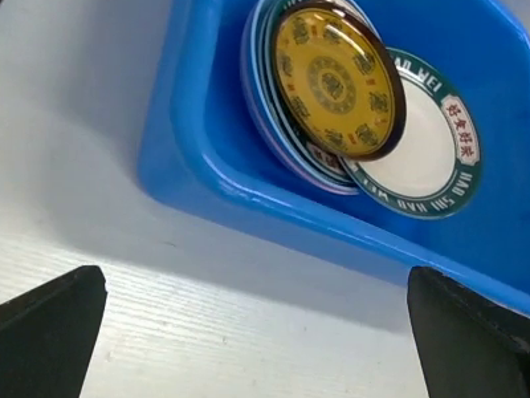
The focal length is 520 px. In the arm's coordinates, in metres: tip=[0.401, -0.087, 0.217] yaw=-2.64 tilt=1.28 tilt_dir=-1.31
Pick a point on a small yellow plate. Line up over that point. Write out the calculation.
Small yellow plate: at (334, 70)
Going straight down, the gripper lands at: (54, 333)
Offset right in the picture ≈ 0.197 m
Offset up in the picture ≈ 0.235 m
Picture right, in the arm's axes = (cos(yaw), sin(yaw)) = (cos(-2.64), sin(-2.64)) = (-0.877, -0.481)
Picture up, in the arm's axes = (-sin(yaw), cos(yaw)) = (0.481, -0.877)
Move = offset right * picture right + offset up * picture up = 0.197 * (-0.877, -0.481) + 0.235 * (0.481, -0.877) = (-0.060, -0.301) m
Goal = tip + move = (0.401, -0.087) + (-0.060, -0.301) = (0.341, -0.388) m
Length of the move = sqrt((-0.060)^2 + (-0.301)^2) = 0.307 m
Lined up before the move (within 0.02 m)? 0.307 >= 0.02, so no
